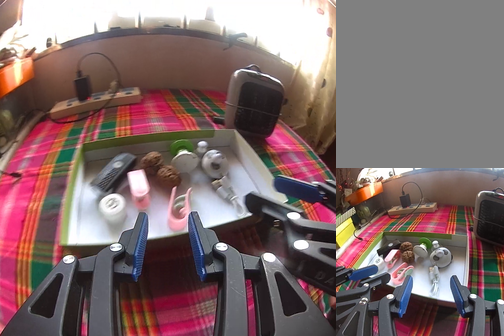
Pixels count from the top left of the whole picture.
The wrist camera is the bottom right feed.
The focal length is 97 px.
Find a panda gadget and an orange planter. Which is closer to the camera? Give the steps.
Panda gadget: pixel (441, 256), depth ~ 18.8 cm
Orange planter: pixel (364, 191), depth ~ 34.8 cm
Comparison: 18.8 < 34.8
Closer: panda gadget
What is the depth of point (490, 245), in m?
0.220
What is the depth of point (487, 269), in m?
0.175
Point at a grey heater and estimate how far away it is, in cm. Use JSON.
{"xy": [496, 218], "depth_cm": 17.0}
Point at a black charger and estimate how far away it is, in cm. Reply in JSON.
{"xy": [405, 200], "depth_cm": 41.2}
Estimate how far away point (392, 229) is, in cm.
33.5
